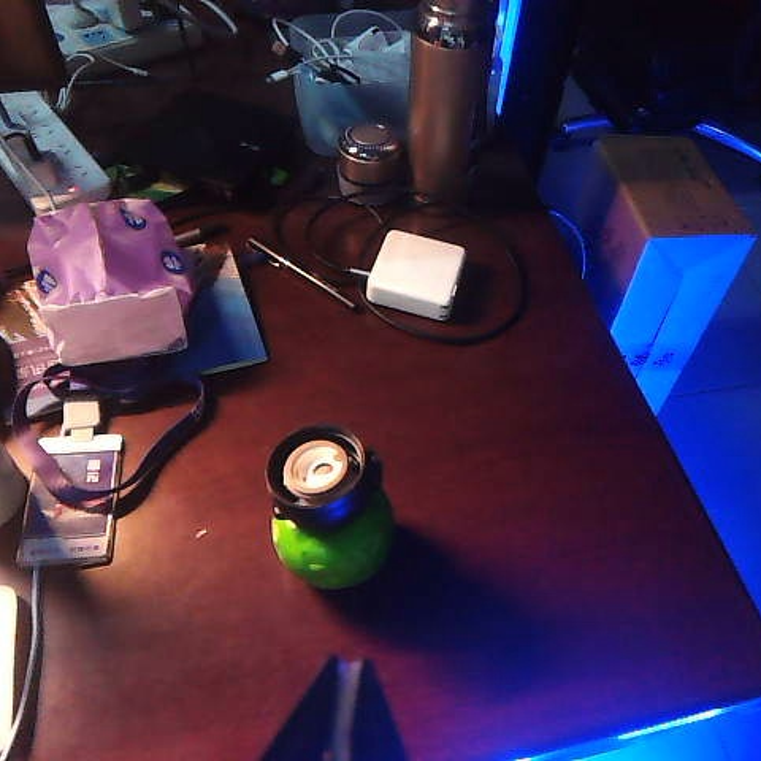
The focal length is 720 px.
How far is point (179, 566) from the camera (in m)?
0.510
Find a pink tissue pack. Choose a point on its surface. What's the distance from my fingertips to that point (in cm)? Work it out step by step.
Where the fingertips would meet: pixel (347, 670), depth ≈ 9.5 cm
Pink tissue pack: pixel (113, 276), depth ≈ 54.8 cm
Forward = object depth − fingertip depth = 54.8 − 9.5 = 45.3 cm
Right of the fingertips ≈ -22.2 cm
Down from the fingertips ≈ -11.8 cm
Straight-line distance = √(forward² + right² + down²) = √(45.3² + (-22.2)² + (-11.8)²) = 51.8 cm
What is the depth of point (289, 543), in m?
0.463
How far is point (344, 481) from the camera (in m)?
0.431
